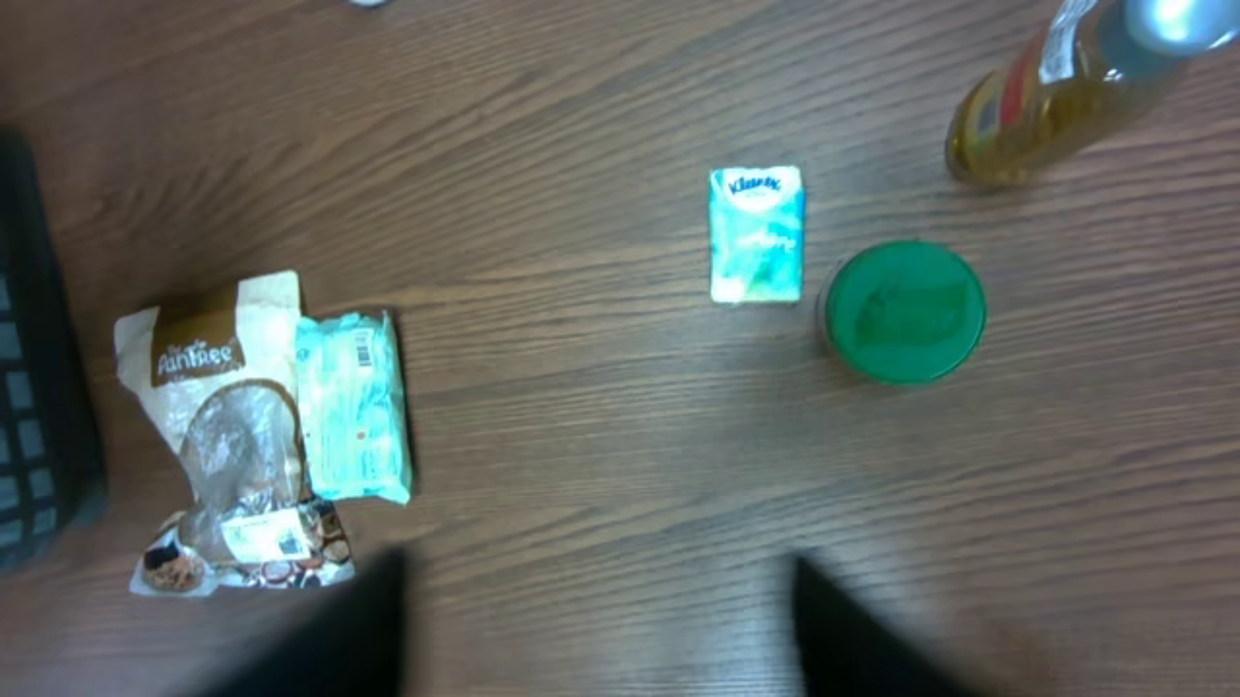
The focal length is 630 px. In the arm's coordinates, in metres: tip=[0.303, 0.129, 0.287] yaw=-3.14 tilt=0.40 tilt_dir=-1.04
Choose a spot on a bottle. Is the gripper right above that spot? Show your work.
Bottle: pixel (1099, 64)
Where the gripper would land: (719, 364)
Error right in the image ≈ 0.130 m
Error up in the image ≈ 0.121 m
Image right, in the arm's axes = (cos(yaw), sin(yaw)) = (cos(-3.14), sin(-3.14)) = (-1.000, -0.002)
Image up, in the arm's axes = (-sin(yaw), cos(yaw)) = (0.002, -1.000)
Move = error right * image right + error up * image up = 0.130 * (-1.000, -0.002) + 0.121 * (0.002, -1.000) = (-0.130, -0.121) m
Target = tip + move = (0.303, 0.129) + (-0.130, -0.121) = (0.173, 0.008) m
Distance to move = sqrt((-0.130)^2 + (-0.121)^2) = 0.178 m
Lined up (within 0.02 m)? 0.178 >= 0.02, so no
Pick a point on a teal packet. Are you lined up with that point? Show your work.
Teal packet: pixel (351, 388)
Where the gripper would land: (719, 364)
Error right in the image ≈ -0.242 m
Error up in the image ≈ -0.022 m
Image right, in the arm's axes = (cos(yaw), sin(yaw)) = (cos(-3.14), sin(-3.14)) = (-1.000, -0.002)
Image up, in the arm's axes = (-sin(yaw), cos(yaw)) = (0.002, -1.000)
Move = error right * image right + error up * image up = -0.242 * (-1.000, -0.002) + (-0.022) * (0.002, -1.000) = (0.242, 0.022) m
Target = tip + move = (0.303, 0.129) + (0.242, 0.022) = (0.545, 0.151) m
Distance to move = sqrt(0.242^2 + 0.022^2) = 0.243 m
Lined up (within 0.02 m)? 0.243 >= 0.02, so no
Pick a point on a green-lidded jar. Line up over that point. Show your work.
Green-lidded jar: pixel (901, 303)
Where the gripper would land: (719, 364)
Error right in the image ≈ 0.084 m
Error up in the image ≈ 0.040 m
Image right, in the arm's axes = (cos(yaw), sin(yaw)) = (cos(-3.14), sin(-3.14)) = (-1.000, -0.002)
Image up, in the arm's axes = (-sin(yaw), cos(yaw)) = (0.002, -1.000)
Move = error right * image right + error up * image up = 0.084 * (-1.000, -0.002) + 0.040 * (0.002, -1.000) = (-0.084, -0.040) m
Target = tip + move = (0.303, 0.129) + (-0.084, -0.040) = (0.219, 0.089) m
Distance to move = sqrt((-0.084)^2 + (-0.040)^2) = 0.093 m
Already lined up (within 0.02 m)? 0.093 >= 0.02, so no
